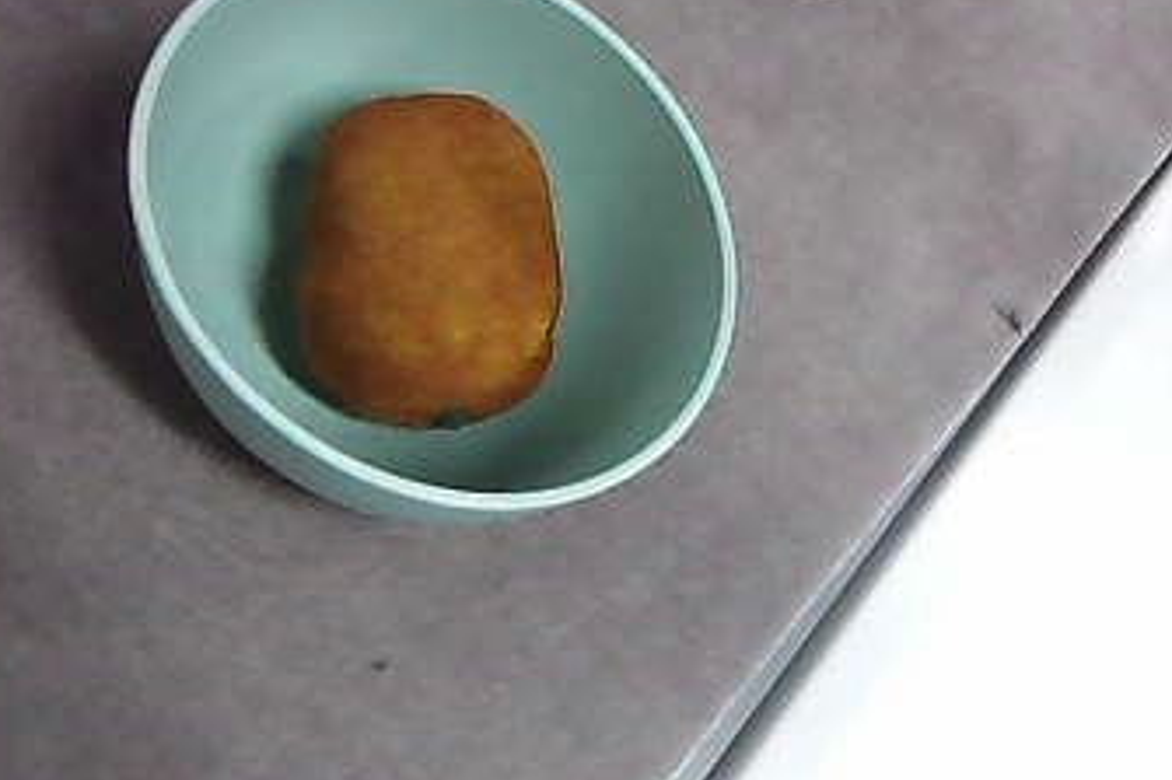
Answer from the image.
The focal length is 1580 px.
Question: How much is the width of the yellow-brown fruit?
Answer: About 52 millimeters across.

Question: Based on this photo, what's the distance between the yellow-brown fruit located at (428, 257) and the bowl located at (204, 218)?
Answer: Approximately 54 millimeters.

